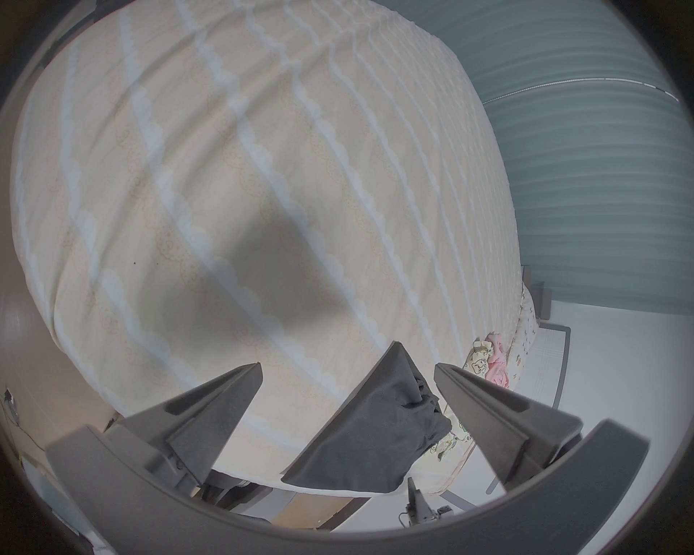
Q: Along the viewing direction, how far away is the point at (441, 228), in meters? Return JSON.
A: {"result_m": 0.28}
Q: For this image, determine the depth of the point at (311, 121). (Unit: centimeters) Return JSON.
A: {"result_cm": 15}
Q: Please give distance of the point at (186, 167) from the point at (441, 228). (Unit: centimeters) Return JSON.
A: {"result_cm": 33}
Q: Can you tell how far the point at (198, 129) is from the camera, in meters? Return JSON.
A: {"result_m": 0.09}
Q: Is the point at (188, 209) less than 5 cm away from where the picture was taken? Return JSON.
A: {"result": false}
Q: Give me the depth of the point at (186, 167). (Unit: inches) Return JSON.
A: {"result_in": 4}
